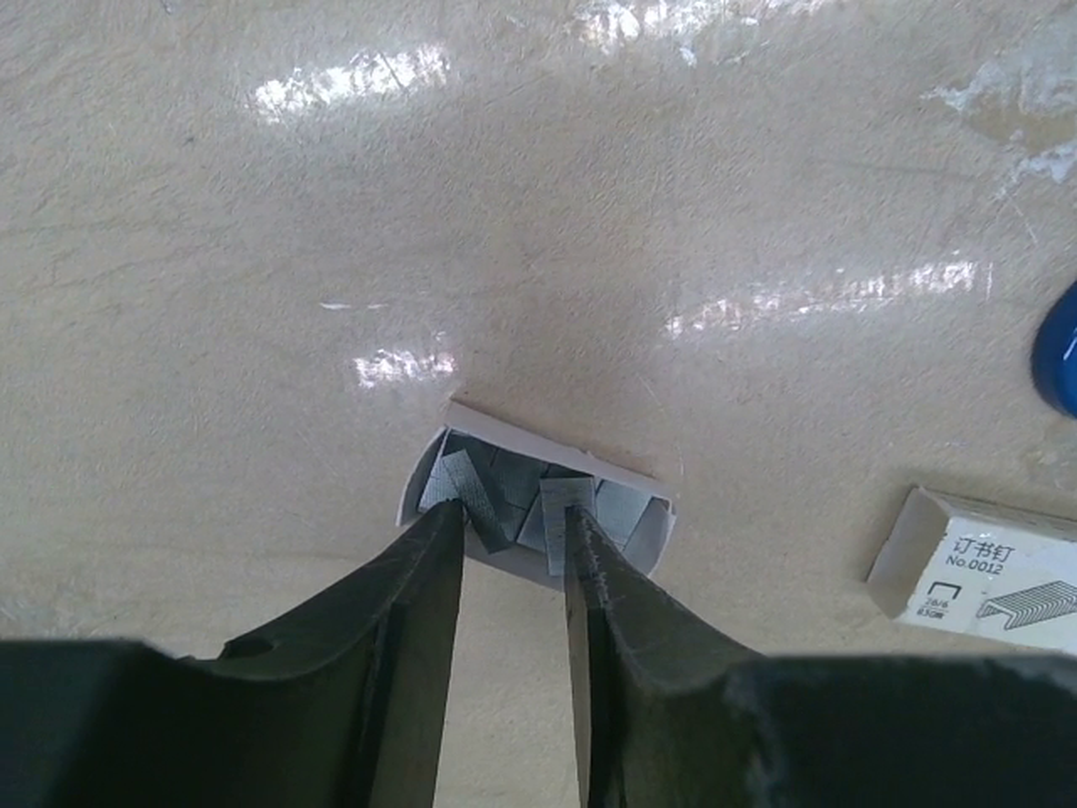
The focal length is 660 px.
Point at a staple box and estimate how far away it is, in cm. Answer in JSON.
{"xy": [988, 574], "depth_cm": 14.8}
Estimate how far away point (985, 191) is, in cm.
13.1
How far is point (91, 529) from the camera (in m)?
0.175
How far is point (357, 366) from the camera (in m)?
0.153
